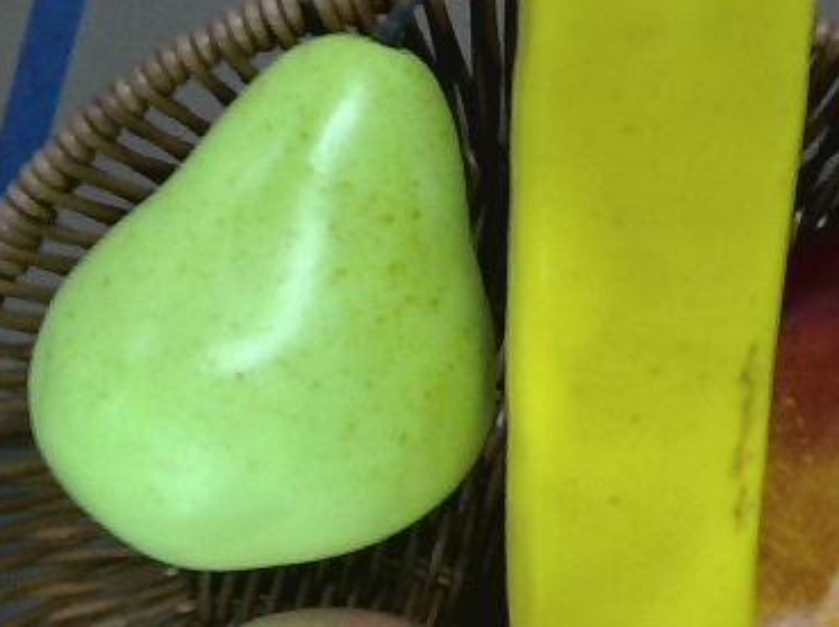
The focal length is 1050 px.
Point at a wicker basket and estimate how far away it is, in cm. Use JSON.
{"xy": [37, 625], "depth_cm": 21.8}
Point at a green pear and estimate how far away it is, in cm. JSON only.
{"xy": [264, 360], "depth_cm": 15.8}
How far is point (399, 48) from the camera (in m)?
0.179
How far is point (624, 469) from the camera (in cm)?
14.6
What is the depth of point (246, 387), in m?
0.158
